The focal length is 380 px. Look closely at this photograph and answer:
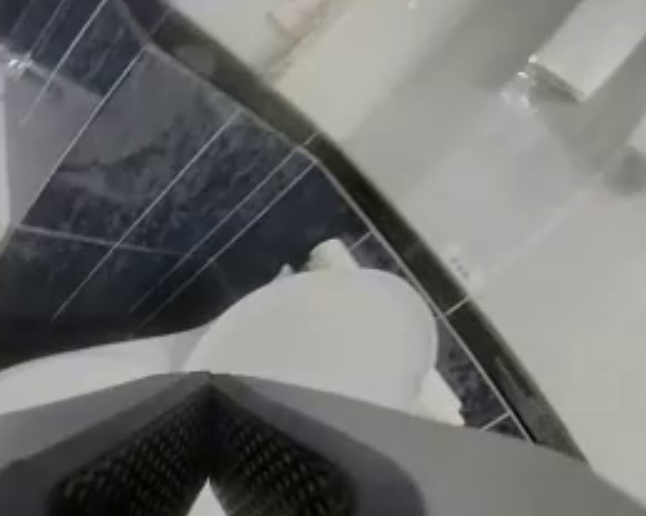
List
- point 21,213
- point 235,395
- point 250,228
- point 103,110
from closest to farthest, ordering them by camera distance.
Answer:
1. point 235,395
2. point 103,110
3. point 21,213
4. point 250,228

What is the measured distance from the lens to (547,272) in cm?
72.8

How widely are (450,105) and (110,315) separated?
3.460 feet

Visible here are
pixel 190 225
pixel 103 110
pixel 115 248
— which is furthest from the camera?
pixel 190 225

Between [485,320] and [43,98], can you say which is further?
[485,320]

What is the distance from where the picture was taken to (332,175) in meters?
0.93

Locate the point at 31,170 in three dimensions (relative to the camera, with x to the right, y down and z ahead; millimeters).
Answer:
(-512, -140, 521)

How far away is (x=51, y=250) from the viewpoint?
62.6 centimetres

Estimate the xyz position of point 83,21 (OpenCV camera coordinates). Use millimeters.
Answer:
(-435, -443, 515)

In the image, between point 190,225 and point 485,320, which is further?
point 190,225

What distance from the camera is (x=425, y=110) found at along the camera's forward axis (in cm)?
83.9

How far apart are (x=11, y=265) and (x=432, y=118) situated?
966mm

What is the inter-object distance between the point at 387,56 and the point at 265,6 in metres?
0.36

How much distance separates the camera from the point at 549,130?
0.73 m

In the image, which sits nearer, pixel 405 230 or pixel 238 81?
pixel 238 81

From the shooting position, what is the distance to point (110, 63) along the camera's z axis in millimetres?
444

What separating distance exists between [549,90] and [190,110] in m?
0.73

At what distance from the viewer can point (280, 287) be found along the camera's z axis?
2.268 feet

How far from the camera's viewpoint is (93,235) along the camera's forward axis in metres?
0.67

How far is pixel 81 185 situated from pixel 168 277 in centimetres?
49.2

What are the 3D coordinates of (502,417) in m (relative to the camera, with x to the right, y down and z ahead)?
(0.358, 0.314, 0.741)

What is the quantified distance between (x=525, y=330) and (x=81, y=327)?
3.612 ft

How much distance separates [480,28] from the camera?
0.79 metres
